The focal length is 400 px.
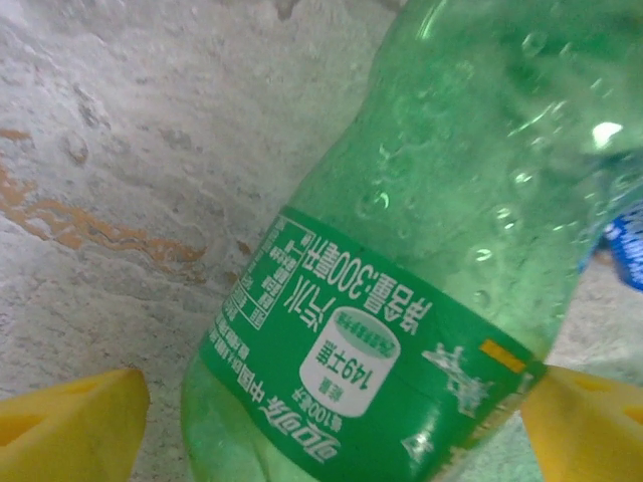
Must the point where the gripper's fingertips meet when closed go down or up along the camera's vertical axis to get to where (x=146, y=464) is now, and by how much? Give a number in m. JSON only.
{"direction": "down", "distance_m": 0.023}

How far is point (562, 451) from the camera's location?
77 millimetres

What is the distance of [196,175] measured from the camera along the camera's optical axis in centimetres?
10.1

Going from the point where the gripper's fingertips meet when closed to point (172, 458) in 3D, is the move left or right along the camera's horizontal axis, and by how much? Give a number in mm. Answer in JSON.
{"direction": "left", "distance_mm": 42}

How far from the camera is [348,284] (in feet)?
0.192

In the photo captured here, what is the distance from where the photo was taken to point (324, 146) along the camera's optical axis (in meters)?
0.108

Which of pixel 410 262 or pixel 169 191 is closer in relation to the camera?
pixel 410 262

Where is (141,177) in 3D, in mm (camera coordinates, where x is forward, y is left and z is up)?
(98, 46, 16)

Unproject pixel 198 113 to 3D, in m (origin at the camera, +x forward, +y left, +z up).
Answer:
(0.100, 0.033, 0.033)

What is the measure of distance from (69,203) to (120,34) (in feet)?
0.140

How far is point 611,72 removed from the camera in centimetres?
6.7

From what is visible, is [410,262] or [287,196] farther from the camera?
[287,196]

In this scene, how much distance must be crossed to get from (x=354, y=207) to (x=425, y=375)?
0.028 metres

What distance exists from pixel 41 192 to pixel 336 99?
77mm

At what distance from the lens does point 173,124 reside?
99 mm

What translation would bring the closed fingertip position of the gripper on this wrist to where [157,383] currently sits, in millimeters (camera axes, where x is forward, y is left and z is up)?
(9, 46, -2)

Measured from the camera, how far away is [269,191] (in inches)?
4.17

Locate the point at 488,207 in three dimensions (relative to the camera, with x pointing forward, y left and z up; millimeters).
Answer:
(61, -25, 5)

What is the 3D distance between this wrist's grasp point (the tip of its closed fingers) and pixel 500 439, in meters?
0.074

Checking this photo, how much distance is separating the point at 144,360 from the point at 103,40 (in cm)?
8.0

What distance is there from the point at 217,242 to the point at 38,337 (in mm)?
48

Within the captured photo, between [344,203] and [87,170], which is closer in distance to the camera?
[344,203]

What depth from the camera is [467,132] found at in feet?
0.211

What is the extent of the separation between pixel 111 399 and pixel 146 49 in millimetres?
81

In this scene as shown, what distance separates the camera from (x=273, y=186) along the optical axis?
0.348 ft
